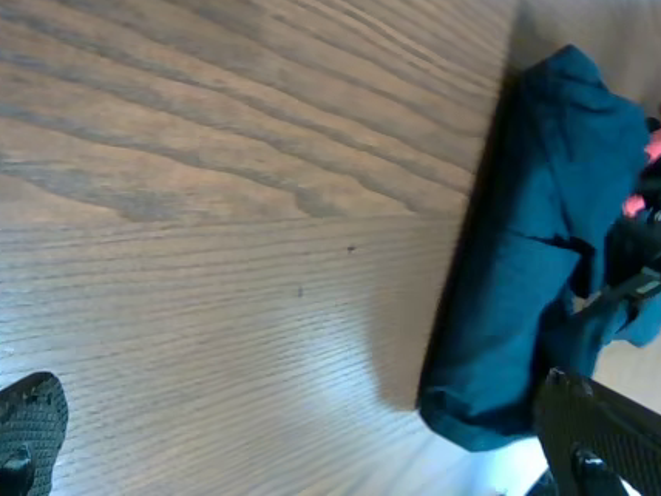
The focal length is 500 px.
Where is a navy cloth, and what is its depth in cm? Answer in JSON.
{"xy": [508, 334], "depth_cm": 34.7}
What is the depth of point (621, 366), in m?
0.860
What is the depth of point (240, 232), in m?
0.200
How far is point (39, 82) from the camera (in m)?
0.133
